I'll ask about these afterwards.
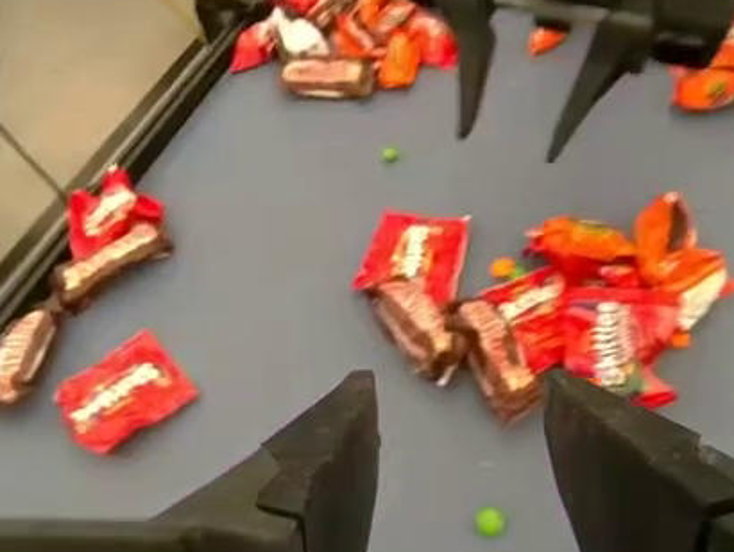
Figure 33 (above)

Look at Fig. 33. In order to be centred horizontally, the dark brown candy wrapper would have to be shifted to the left.
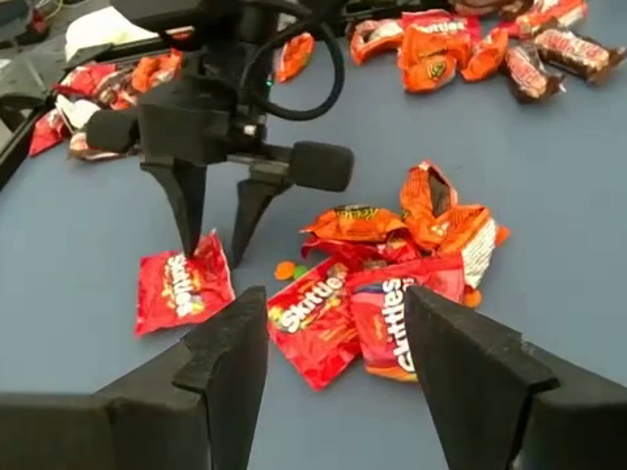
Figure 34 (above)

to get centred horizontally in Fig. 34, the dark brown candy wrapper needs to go left.
